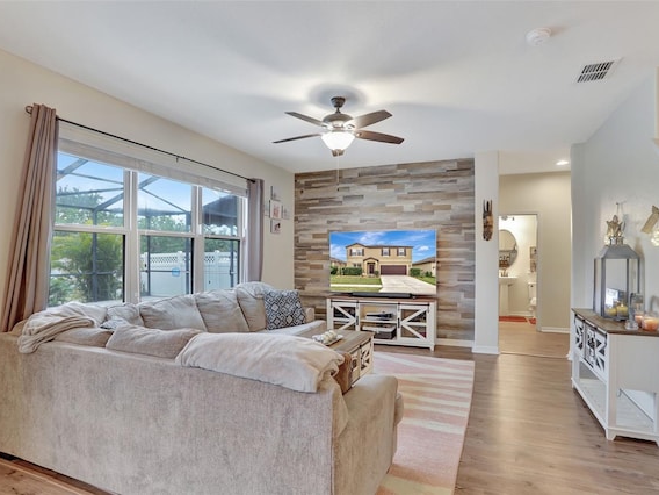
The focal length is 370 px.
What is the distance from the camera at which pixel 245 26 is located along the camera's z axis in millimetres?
2099

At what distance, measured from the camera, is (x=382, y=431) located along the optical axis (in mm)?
1811

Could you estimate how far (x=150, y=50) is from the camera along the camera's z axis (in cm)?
237

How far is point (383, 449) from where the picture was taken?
6.09 ft

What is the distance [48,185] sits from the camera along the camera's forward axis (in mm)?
2550

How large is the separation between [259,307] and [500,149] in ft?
11.5

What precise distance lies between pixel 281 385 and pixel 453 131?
3375 millimetres

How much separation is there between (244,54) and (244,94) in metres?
0.62

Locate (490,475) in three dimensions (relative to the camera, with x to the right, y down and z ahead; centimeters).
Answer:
(92, 131, 207)

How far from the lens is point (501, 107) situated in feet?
10.5

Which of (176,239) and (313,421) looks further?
(176,239)

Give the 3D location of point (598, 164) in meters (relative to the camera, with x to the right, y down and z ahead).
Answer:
(2.78, -0.86, 3.71)

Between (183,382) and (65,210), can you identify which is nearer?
(183,382)

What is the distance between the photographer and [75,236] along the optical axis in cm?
297

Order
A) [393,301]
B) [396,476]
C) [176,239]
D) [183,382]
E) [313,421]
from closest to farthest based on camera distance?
[313,421], [183,382], [396,476], [176,239], [393,301]

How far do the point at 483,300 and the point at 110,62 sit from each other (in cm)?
452

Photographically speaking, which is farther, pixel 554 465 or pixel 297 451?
pixel 554 465

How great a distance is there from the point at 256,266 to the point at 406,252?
2.12m

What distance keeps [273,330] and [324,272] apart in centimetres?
199

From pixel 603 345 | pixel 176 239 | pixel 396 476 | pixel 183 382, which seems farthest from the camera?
pixel 176 239

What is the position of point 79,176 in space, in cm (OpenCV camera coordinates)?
(-200, -57, 298)

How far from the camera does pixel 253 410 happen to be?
1475 millimetres

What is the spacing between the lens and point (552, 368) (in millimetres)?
4017
